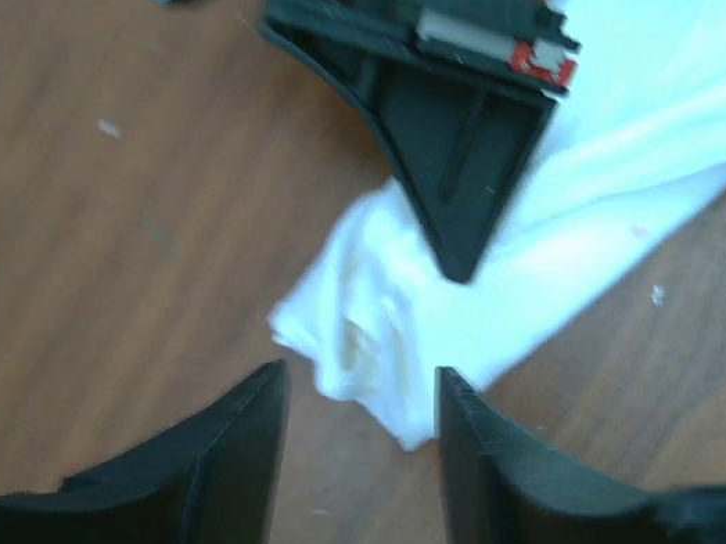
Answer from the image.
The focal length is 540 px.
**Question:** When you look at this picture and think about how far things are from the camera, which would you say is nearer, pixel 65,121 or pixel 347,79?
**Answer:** Pixel 347,79 is closest.

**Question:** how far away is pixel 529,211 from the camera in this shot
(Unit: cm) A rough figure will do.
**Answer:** Close to 21 cm.

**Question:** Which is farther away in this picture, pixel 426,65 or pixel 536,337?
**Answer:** I think pixel 536,337.

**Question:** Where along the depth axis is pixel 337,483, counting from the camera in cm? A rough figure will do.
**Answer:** Estimated at 24 cm.

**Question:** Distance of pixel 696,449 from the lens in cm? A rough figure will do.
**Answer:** About 21 cm from the camera.

